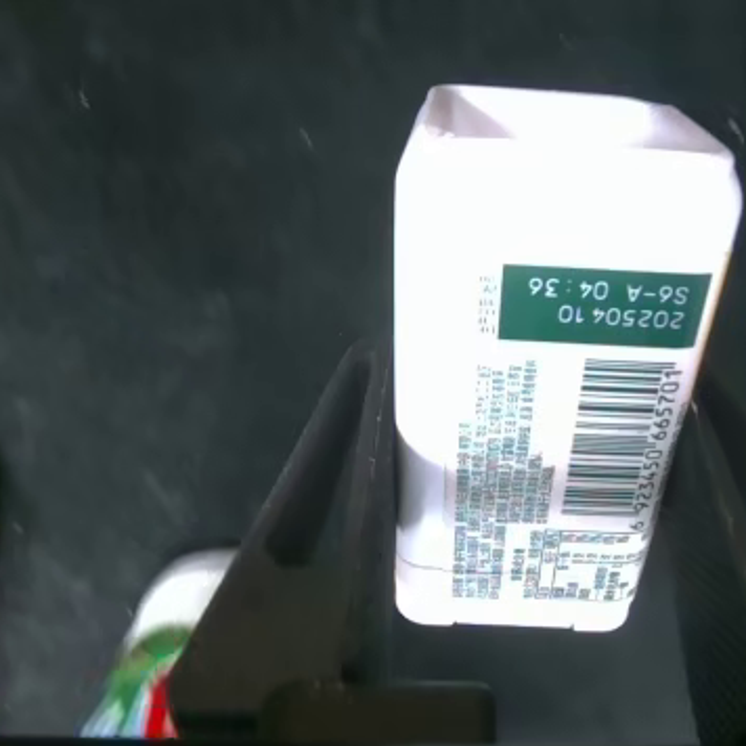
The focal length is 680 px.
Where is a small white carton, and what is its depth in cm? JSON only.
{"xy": [552, 315], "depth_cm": 9.3}
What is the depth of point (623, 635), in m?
0.192
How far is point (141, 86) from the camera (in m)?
0.112
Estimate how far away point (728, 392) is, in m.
0.114
